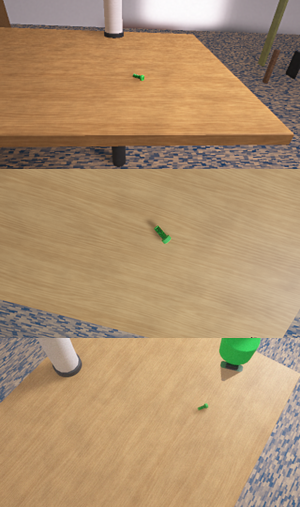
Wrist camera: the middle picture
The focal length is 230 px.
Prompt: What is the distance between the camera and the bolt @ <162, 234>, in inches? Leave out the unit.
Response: 14.5

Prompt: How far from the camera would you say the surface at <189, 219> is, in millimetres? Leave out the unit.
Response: 373

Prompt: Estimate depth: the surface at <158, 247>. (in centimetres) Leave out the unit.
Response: 38.8

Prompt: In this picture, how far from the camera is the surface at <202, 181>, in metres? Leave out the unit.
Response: 0.354

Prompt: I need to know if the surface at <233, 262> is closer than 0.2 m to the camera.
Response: no

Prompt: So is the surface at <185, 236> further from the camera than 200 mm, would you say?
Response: yes

